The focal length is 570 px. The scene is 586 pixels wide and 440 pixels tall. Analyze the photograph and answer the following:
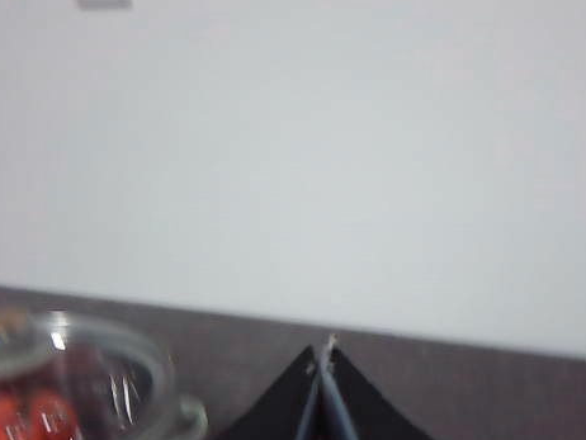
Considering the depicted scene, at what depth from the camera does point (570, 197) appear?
2.380 feet

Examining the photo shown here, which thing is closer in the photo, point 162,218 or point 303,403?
point 303,403

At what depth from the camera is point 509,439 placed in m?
0.59

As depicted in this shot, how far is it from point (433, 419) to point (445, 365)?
0.405 feet

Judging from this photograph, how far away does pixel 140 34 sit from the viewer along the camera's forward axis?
83.1cm

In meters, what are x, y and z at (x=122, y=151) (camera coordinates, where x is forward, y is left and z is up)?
(0.885, 0.256, 0.103)

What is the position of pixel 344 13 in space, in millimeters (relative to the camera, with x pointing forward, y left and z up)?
(751, -67, 266)

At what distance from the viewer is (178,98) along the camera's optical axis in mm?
840

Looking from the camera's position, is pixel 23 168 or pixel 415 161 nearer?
pixel 415 161

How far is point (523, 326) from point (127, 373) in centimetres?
55.0

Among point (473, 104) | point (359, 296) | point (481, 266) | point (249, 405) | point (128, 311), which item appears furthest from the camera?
point (128, 311)

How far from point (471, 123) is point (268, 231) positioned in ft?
1.07

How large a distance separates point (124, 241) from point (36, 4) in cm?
36.5

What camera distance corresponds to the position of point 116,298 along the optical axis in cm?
97.0

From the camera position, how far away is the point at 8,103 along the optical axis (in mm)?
911

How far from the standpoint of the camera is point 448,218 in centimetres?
77.9

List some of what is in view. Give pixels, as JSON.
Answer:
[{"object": "lid", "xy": [46, 379]}]

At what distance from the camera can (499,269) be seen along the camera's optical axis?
2.551 ft
